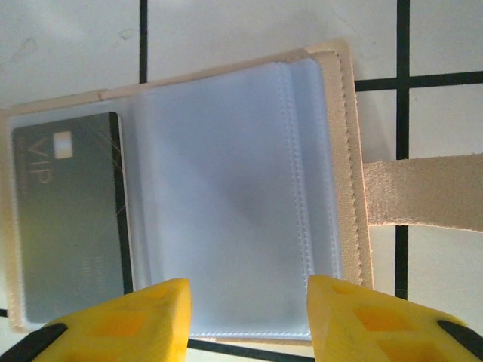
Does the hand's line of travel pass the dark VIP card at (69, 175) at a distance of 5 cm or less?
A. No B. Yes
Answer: A
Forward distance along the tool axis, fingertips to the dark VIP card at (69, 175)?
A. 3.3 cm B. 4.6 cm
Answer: B
